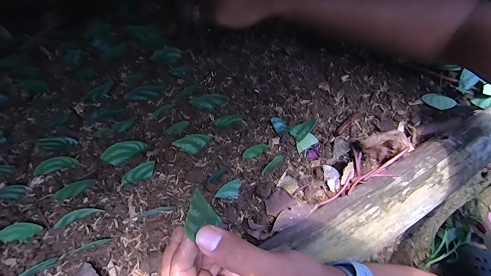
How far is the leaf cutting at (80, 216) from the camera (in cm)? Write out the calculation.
Edges: (53, 228), (103, 210)
True span ≈ 6.1 cm
Apparent span = sqrt((103 - 53)^2 + (228 - 210)^2) = 53 px
Focal length ≈ 260 px
Depth = focal length * true span / apparent span = 260 * 6.1 / 53 = 29.9 cm
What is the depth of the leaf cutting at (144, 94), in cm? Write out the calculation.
Edges: (124, 96), (164, 91)
True span ≈ 6.1 cm
Apparent span = sqrt((164 - 124)^2 + (96 - 91)^2) = 40 px
Depth = focal length * true span / apparent span = 260 * 6.1 / 40 = 39.6 cm
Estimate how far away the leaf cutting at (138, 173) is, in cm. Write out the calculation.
Edges: (121, 178), (154, 168)
True span ≈ 4.3 cm
Apparent span = sqrt((154 - 121)^2 + (178 - 168)^2) = 34 px
Depth = focal length * true span / apparent span = 260 * 4.3 / 34 = 32.9 cm
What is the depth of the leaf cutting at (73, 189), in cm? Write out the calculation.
Edges: (57, 199), (92, 179)
True span ≈ 5.1 cm
Apparent span = sqrt((92 - 57)^2 + (199 - 179)^2) = 40 px
Depth = focal length * true span / apparent span = 260 * 5.1 / 40 = 33.1 cm
